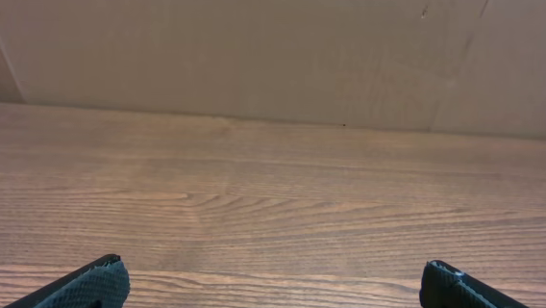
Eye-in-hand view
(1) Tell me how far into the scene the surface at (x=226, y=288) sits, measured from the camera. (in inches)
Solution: ~11.0 inches
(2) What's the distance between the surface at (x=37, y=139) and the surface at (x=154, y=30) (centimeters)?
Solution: ~25.4 centimeters
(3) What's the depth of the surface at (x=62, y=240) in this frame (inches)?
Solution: ~12.4 inches
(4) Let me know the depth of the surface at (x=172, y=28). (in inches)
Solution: ~20.7 inches
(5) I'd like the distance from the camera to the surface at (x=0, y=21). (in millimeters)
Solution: ~523 millimeters
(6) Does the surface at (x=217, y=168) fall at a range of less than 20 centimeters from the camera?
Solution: no
